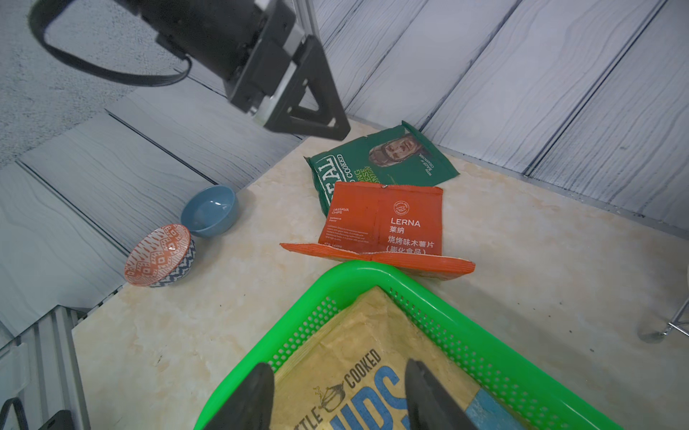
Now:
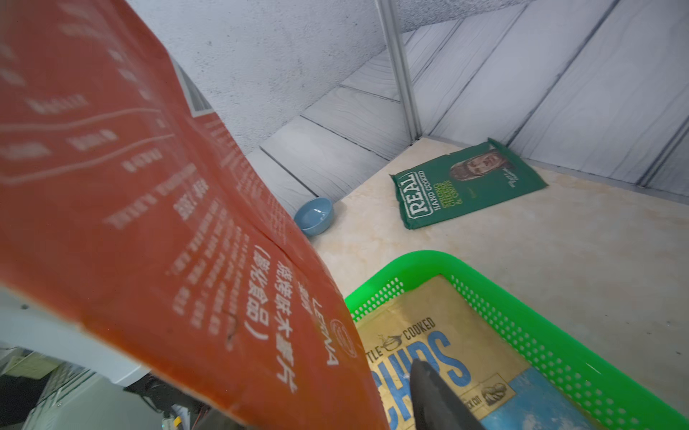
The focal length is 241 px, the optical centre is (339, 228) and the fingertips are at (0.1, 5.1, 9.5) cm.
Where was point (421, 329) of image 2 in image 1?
[365, 369]
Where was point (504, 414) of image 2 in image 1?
out of view
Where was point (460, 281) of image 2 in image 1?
[398, 293]
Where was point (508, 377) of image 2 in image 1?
[462, 407]
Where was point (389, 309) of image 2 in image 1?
[322, 342]
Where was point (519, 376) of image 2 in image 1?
[471, 403]
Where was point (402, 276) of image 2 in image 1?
[335, 292]
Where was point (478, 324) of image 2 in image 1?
[423, 344]
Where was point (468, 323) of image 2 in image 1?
[413, 345]
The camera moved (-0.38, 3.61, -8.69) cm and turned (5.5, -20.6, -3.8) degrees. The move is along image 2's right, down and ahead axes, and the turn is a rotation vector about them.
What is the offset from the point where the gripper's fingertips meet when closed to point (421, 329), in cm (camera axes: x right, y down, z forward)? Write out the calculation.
Match in image 1: (365, 369)
Lens distortion: small
Corrected for the turn = (365, 369) rotated by (-5.5, 20.6, 3.8) degrees = (453, 425)
Parallax in y = 425 − 329 = 96 px
Pixels from centre = 425 − 228 = 197 px
Depth = (focal length × move down − pixels from centre × move ahead) ÷ parallax = (241 × 3.61 − 197 × (-8.69)) ÷ 96 = (870.01 − (-1711.93)) ÷ 96 = 2581.94 ÷ 96 = 26.9 cm
Right of the camera ≈ 9.1 cm
Down from the camera ≈ 10.5 cm
From the fingertips = (right, down, depth) − fingertips = (9.1, 10.5, 26.9) − (0.1, 5.1, 9.5) = (9.0, 5.4, 17.4) cm
Is that point where the fingertips would close? no
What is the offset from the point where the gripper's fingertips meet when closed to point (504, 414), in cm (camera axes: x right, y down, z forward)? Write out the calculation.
Match in image 1: out of view, so can't triangulate
Depth by eye ≈ 21.1 cm
Right of the camera ≈ 14.5 cm
Down from the camera ≈ 15.2 cm
From the fingertips = (right, down, depth) − fingertips = (14.5, 15.2, 21.1) − (0.1, 5.1, 9.5) = (14.4, 10.1, 11.6) cm
Is that point where the fingertips would close? no
